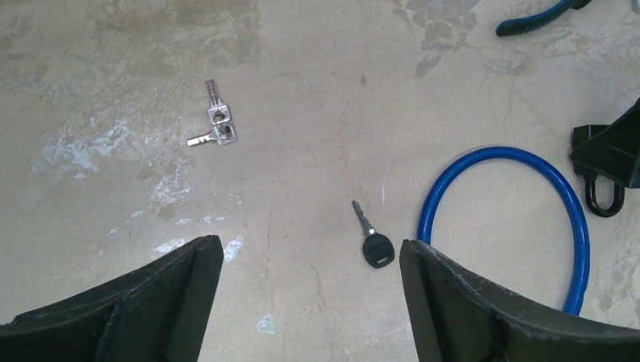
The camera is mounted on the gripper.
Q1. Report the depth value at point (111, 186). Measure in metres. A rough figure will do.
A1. 0.31 metres

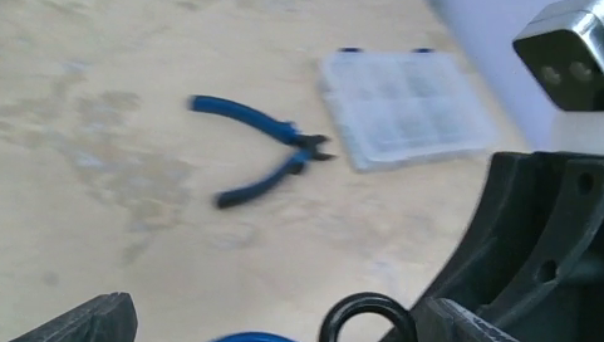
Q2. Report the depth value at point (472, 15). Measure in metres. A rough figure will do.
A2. 0.85 metres

